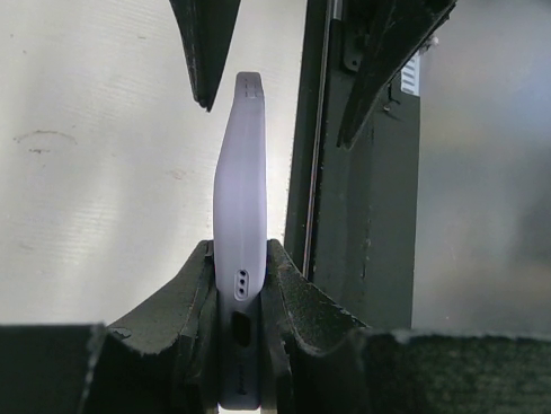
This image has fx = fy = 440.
The depth at the lavender phone case seen at column 243, row 164 is 4.1 inches.
Measured from the camera, the farther of the point at column 28, row 280 and the point at column 293, row 18 is the point at column 293, row 18.
In the real scene, the point at column 24, row 194 and the lavender phone case seen at column 243, row 164 are separated by 11.9 inches, point to point.
Of the two, the point at column 277, row 131 and the point at column 24, row 194, the one nearest the camera is the point at column 24, row 194.
The actual distance between the point at column 277, row 131 and the point at column 336, row 117 is close to 3.1 inches.
The z-distance from the camera to the point at column 474, row 314 is 21.3 inches.
